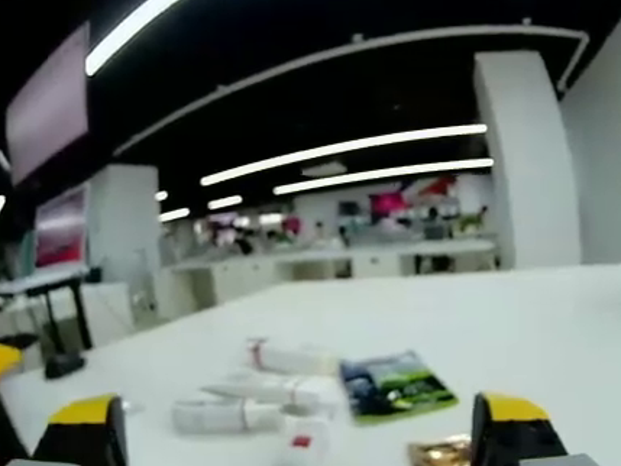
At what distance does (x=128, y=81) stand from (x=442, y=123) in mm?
4387

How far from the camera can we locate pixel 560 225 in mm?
2026

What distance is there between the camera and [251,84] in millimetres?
3010

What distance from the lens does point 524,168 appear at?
218.2 centimetres

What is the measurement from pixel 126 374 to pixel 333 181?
208.15 inches

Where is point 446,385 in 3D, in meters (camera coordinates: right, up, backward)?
(0.160, -0.172, -0.297)

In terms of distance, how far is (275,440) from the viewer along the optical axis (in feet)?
0.81

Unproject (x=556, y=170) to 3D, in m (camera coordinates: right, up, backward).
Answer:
(2.161, 0.625, -2.028)

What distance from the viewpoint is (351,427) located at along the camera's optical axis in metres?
0.26

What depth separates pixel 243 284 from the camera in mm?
2993

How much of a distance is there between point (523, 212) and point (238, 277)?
2778 mm

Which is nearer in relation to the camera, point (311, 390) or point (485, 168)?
point (311, 390)

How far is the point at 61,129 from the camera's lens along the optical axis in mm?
603

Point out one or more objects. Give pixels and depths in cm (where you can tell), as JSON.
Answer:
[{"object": "white table", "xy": [592, 340]}, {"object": "green sachet", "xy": [397, 385], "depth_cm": 32.0}]

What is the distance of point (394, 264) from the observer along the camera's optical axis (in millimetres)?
2434

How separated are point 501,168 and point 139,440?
3.05 meters

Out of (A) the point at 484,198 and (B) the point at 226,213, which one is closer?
(A) the point at 484,198

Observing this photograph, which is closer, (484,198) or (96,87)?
(96,87)
